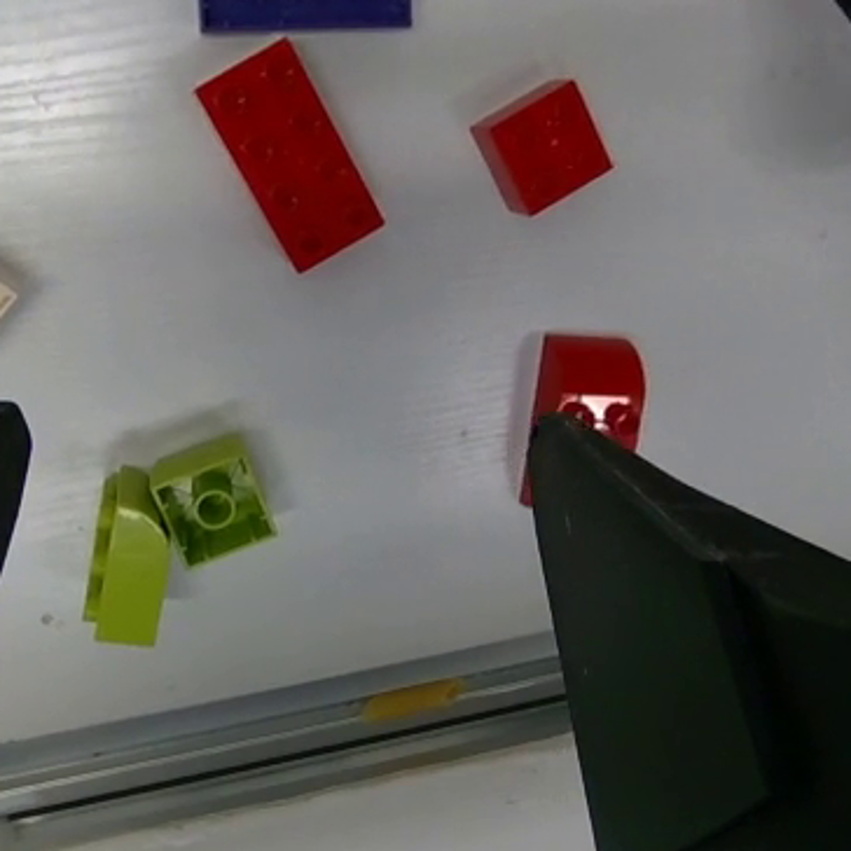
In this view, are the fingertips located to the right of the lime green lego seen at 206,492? Yes
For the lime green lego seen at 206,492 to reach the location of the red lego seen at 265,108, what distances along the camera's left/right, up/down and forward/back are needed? Right: 1.9 centimetres, up: 11.5 centimetres, back: 2.1 centimetres
